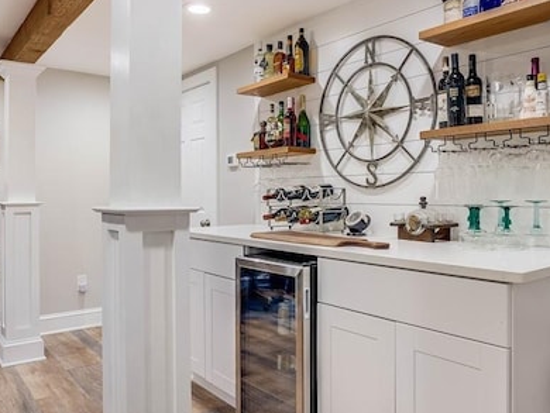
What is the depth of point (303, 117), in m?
2.984
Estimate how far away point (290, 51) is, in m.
2.990
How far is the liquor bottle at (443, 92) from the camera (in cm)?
216.4
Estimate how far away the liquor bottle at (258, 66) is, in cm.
313.9
